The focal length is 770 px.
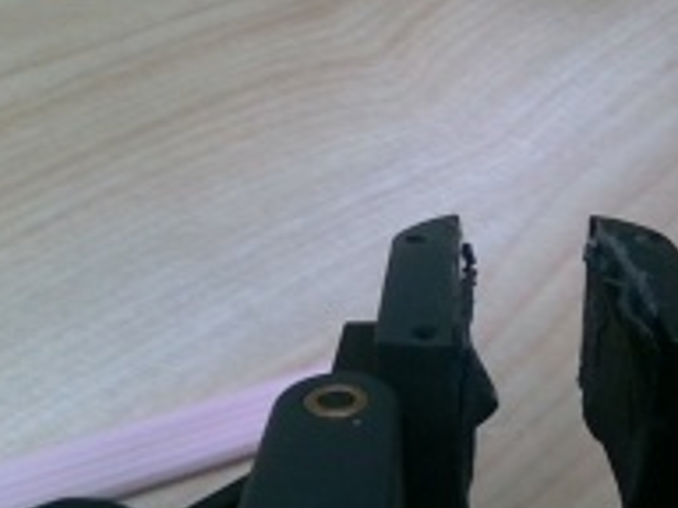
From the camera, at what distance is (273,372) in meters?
0.152

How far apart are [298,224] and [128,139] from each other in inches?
1.52

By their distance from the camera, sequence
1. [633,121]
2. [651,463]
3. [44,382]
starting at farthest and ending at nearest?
[633,121], [44,382], [651,463]

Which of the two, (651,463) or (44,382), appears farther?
(44,382)

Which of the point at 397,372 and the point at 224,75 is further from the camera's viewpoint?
the point at 224,75

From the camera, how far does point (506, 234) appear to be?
0.162m

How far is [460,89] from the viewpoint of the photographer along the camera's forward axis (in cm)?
17.1

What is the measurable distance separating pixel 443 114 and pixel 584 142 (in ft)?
0.108

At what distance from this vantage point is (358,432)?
0.220 feet

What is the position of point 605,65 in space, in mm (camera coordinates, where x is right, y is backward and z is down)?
(63, -175, -45)

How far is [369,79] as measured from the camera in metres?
0.171

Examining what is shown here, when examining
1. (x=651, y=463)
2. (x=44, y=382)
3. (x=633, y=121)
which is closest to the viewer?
(x=651, y=463)

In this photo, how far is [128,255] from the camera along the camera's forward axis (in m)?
0.158

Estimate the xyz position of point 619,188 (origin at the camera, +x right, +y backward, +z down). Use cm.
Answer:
(6.4, -16.6, -1.5)

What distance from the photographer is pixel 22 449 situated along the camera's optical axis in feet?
0.481

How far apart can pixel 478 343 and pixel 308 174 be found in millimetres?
50

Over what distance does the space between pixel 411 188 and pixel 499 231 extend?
0.069 feet

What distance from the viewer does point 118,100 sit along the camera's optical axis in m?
0.167

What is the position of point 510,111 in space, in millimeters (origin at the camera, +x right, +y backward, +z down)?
(39, -170, -32)

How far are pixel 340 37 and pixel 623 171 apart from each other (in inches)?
2.78

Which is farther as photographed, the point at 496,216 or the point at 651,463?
the point at 496,216

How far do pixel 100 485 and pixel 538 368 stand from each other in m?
0.087

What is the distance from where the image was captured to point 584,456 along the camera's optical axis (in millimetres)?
149
